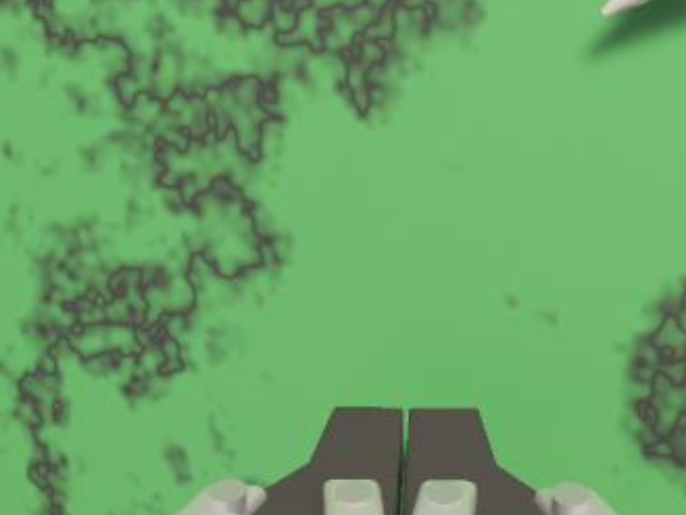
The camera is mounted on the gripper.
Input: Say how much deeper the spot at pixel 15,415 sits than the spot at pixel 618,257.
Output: 4.7cm
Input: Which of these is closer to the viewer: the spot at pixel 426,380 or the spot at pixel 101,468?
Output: the spot at pixel 426,380
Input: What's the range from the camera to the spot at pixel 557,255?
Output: 15.4cm
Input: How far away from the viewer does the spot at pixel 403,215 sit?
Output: 16.2cm
